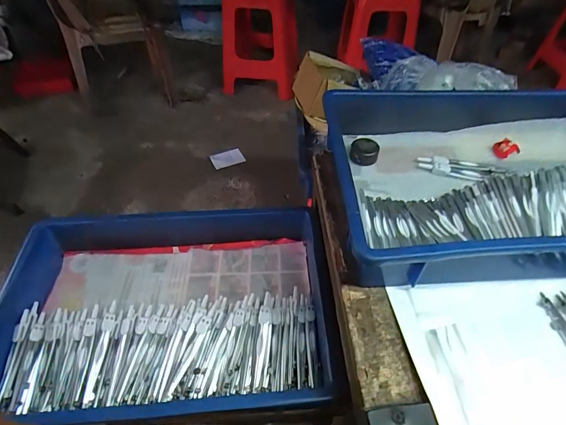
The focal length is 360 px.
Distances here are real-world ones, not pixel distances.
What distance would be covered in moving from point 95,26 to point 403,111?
6.902ft

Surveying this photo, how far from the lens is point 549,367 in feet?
1.033

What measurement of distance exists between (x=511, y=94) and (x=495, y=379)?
38.0 cm

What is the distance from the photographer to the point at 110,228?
0.597 metres

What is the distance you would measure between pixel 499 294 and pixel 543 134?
30.0 centimetres

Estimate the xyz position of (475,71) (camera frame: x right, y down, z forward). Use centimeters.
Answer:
(28.6, -20.9, 52.5)

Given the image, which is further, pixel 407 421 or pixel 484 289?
pixel 484 289

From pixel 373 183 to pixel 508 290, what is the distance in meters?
0.196

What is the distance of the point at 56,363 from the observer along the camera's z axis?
0.488 m

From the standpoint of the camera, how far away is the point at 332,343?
486 mm

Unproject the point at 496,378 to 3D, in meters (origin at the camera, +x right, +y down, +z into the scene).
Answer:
(0.186, 0.144, 0.310)

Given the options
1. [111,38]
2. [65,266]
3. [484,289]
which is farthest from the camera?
[111,38]

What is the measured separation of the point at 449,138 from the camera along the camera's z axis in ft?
1.688

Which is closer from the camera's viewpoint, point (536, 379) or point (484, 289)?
point (536, 379)

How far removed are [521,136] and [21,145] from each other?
7.566 feet

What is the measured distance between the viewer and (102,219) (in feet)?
1.915

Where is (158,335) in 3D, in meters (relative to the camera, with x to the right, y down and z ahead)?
(-0.167, 0.166, 0.499)

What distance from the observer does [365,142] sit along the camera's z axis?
487 millimetres

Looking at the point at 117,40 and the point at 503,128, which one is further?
the point at 117,40

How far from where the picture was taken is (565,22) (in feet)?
5.336

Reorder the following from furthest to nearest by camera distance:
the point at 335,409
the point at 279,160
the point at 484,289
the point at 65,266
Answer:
1. the point at 279,160
2. the point at 65,266
3. the point at 335,409
4. the point at 484,289

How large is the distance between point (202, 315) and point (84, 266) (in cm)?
26.1

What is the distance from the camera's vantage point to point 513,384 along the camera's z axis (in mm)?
307
